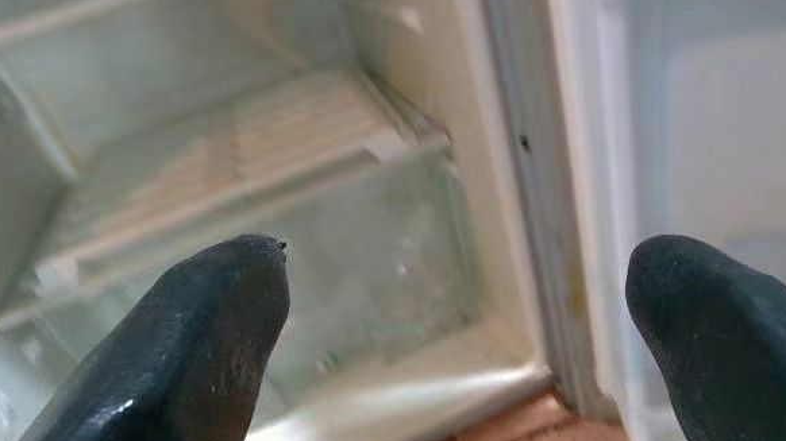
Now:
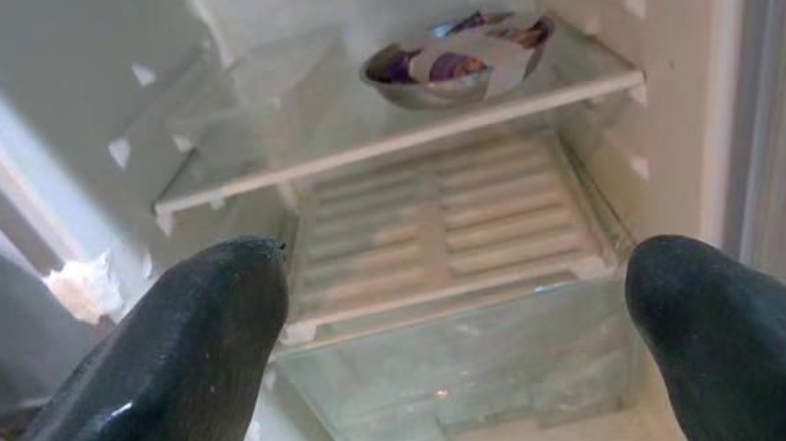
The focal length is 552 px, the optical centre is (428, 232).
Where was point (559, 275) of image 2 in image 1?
[358, 160]
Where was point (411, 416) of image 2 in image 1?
hidden
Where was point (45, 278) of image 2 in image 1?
out of view
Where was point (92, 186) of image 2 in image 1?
out of view
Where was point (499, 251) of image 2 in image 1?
[292, 151]
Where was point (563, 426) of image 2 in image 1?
[411, 357]
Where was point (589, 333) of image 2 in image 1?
[410, 234]
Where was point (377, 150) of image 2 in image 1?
[100, 7]
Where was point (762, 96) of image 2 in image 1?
out of view
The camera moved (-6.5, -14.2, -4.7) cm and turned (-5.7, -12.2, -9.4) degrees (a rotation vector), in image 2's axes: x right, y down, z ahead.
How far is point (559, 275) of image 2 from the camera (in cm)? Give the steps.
Match in image 1: (358, 160)
Lens distortion: small
Without the rotation = (358, 160) rotated by (5.7, 12.2, 9.4) degrees = (493, 102)
Parallax in y = 102 − 275 = -173 px
Pixels from centre = 102 − 232 = -130 px
Depth = (focal length × move down − pixels from centre × move ahead) / parallax = (552 × (-14.2) − (-130) × (-4.7)) / (-173) = (-7838.4 − 611) / (-173) = -8449.4 / (-173) = 48.8 cm
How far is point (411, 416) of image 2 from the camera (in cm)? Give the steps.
Match in image 1: hidden, so can't triangulate
Depth by eye ≈ 59.9 cm
